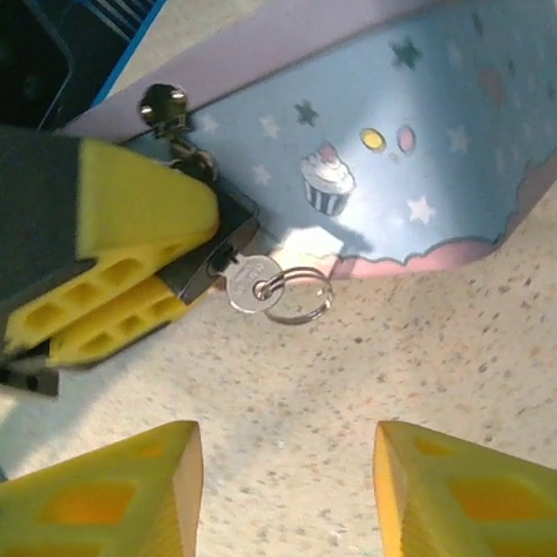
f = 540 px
[request] Am I, at my fingertips, closer than 20cm to the thin key at column 245, row 271? True or false?
[reply] True.
